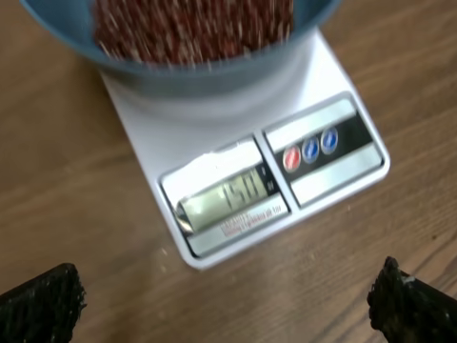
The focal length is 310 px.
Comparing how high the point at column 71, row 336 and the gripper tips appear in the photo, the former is lower.
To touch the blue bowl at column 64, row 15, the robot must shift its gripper 9.1 centimetres to the left, 7.5 centimetres up and 11.5 centimetres forward.
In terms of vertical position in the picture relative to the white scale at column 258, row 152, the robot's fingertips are further down.
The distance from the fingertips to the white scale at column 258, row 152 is 11.6 centimetres.
